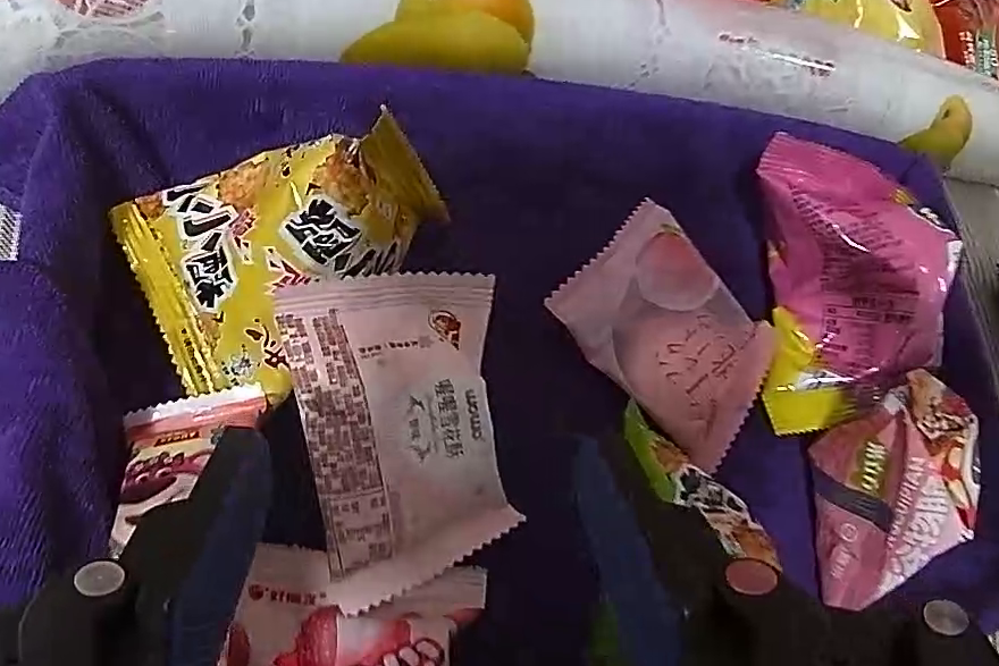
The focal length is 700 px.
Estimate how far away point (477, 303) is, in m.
0.169
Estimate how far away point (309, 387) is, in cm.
15.2
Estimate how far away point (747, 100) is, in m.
0.224
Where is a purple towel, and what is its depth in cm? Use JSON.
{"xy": [38, 338], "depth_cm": 13.6}
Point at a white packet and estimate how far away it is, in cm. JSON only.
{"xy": [403, 420], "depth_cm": 15.4}
